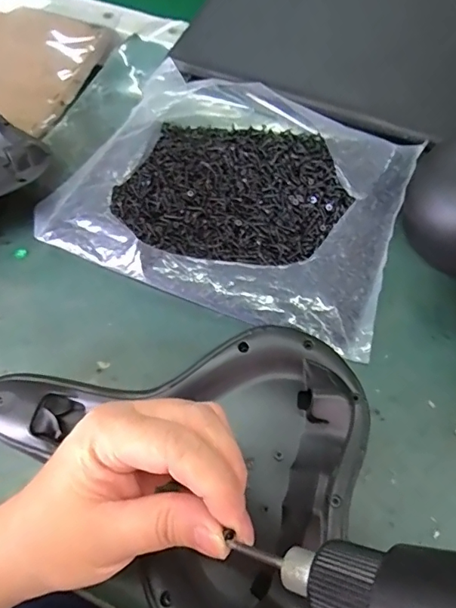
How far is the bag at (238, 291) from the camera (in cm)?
43.0
